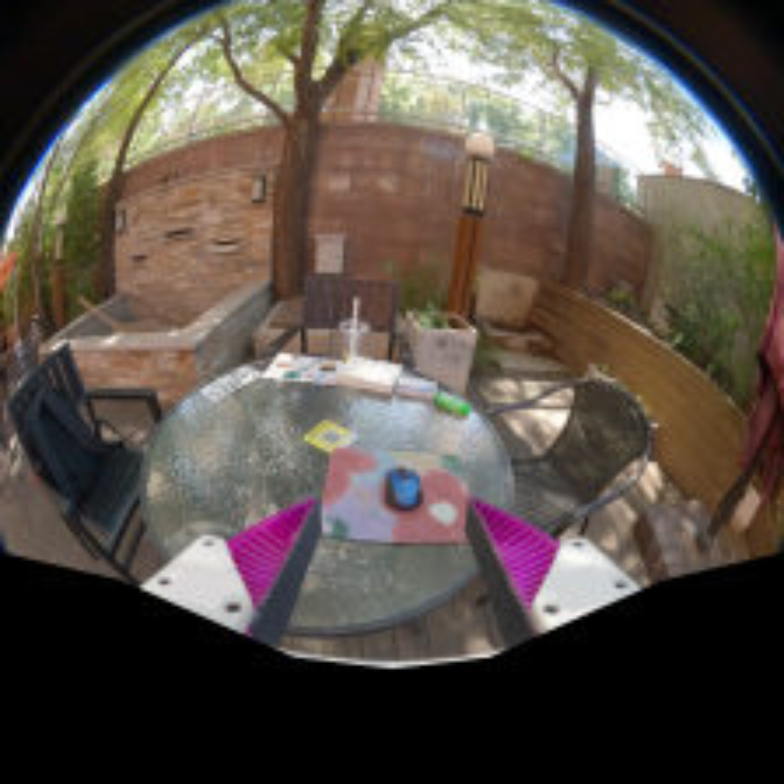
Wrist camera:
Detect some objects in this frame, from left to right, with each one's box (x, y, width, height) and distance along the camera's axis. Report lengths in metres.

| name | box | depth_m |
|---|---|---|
| black metal chair | [259, 276, 154, 92] | 1.452 |
| white book | [262, 354, 81, 31] | 0.855 |
| yellow card | [304, 420, 53, 32] | 0.622 |
| colorful mouse pad | [322, 448, 147, 94] | 0.500 |
| white book | [336, 357, 66, 39] | 0.805 |
| blue computer mouse | [385, 469, 39, 42] | 0.474 |
| white book | [396, 374, 42, 25] | 0.804 |
| white planter | [406, 312, 70, 80] | 2.067 |
| lamp post | [448, 133, 46, 185] | 1.717 |
| black metal chair | [486, 378, 165, 158] | 0.890 |

